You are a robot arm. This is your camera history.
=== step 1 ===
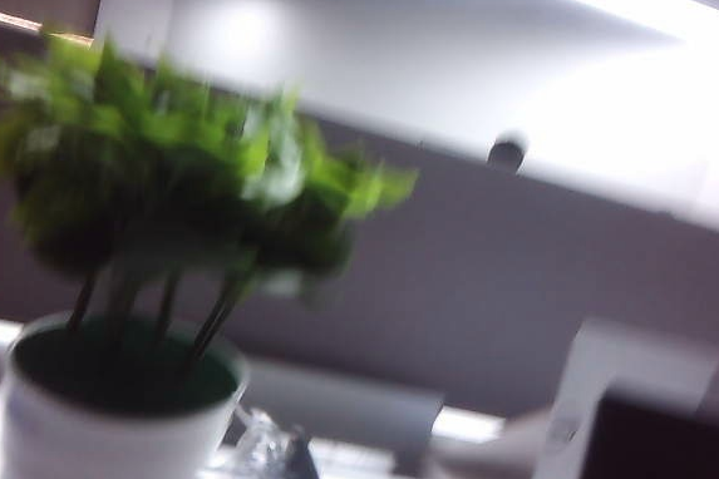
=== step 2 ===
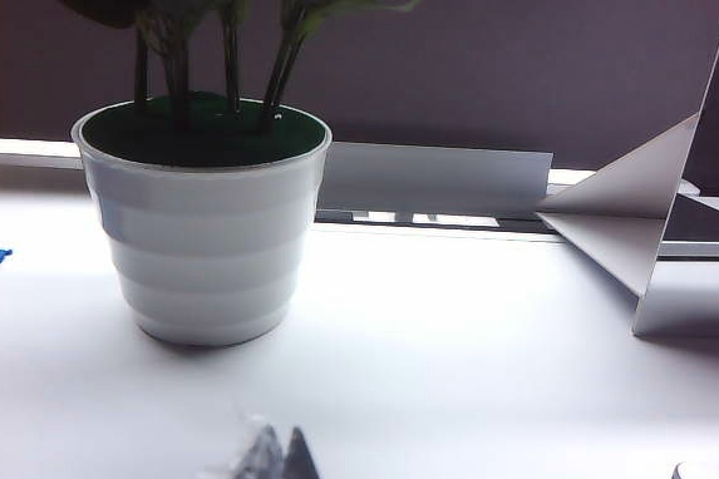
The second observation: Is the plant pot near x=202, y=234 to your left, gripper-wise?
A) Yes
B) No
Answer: A) Yes
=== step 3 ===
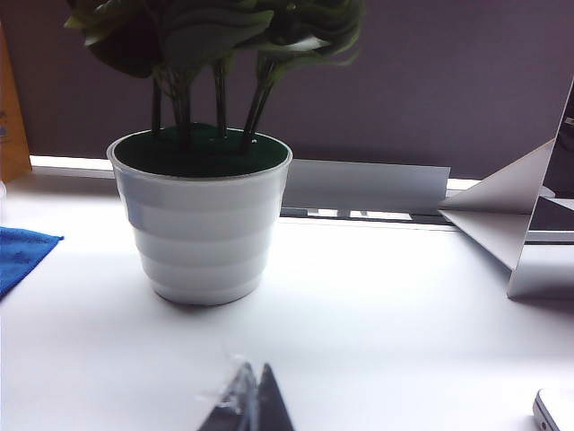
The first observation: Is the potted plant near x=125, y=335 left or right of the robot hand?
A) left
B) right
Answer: A) left
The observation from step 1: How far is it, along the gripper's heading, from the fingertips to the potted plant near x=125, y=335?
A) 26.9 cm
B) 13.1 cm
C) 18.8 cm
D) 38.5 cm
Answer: A) 26.9 cm
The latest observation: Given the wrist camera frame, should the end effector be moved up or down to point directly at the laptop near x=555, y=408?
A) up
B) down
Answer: B) down
